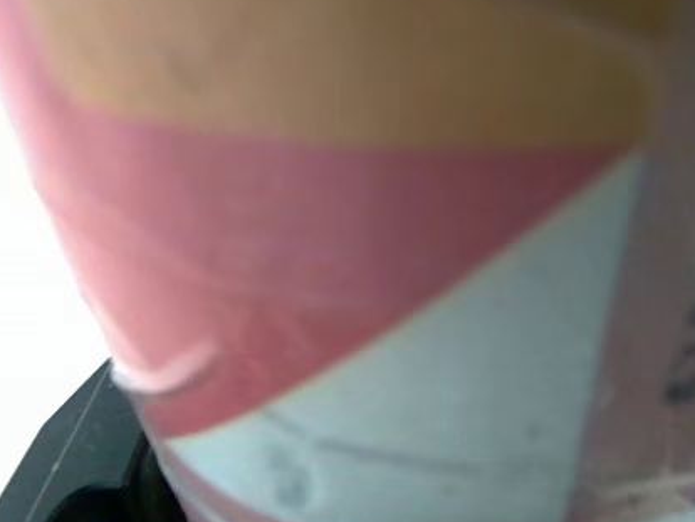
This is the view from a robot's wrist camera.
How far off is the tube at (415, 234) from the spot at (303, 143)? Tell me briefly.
Approximately 0.4 inches.

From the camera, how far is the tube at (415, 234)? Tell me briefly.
2.0 inches, roughly.

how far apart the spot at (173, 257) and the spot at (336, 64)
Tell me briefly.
My estimate is 0.9 inches.

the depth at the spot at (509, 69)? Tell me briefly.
Somewhere near 1.7 inches.

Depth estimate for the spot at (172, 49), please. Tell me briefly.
The spot at (172, 49) sits about 1.9 inches away.

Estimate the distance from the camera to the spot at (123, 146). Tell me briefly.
It's about 2.2 inches away.

